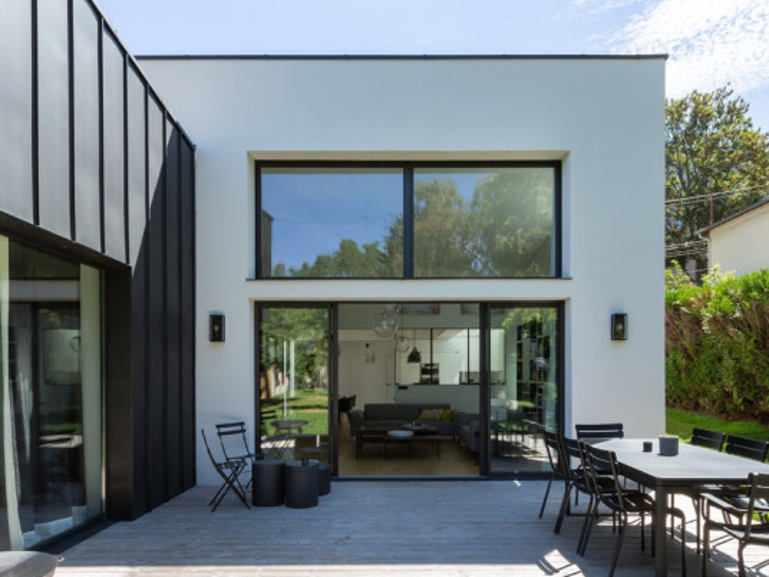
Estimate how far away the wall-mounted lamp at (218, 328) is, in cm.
673.8
